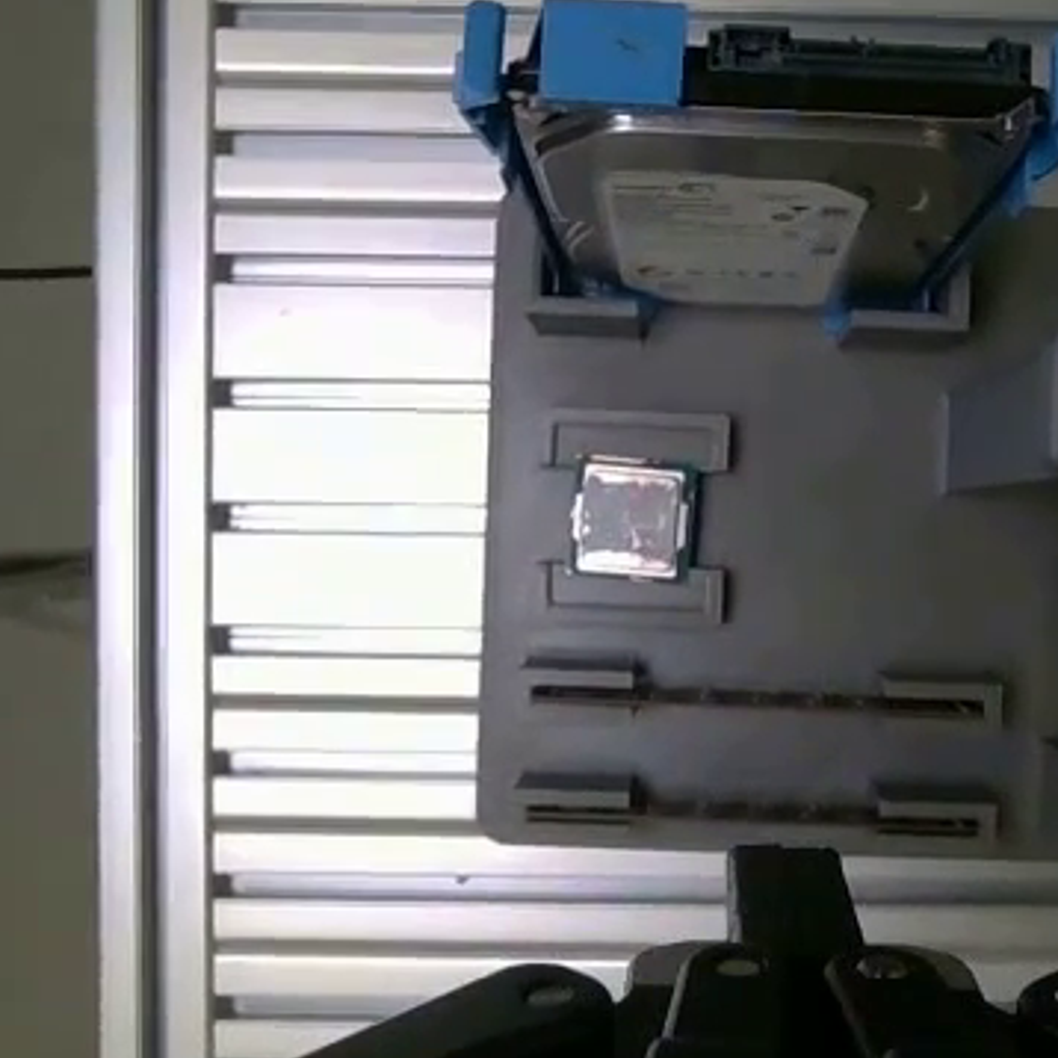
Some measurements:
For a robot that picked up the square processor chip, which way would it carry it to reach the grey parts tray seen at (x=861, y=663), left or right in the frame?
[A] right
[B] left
[A] right
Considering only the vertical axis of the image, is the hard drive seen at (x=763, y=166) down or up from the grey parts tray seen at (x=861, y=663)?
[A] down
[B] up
[B] up
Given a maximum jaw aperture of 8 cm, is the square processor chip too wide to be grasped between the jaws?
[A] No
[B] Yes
[A] No
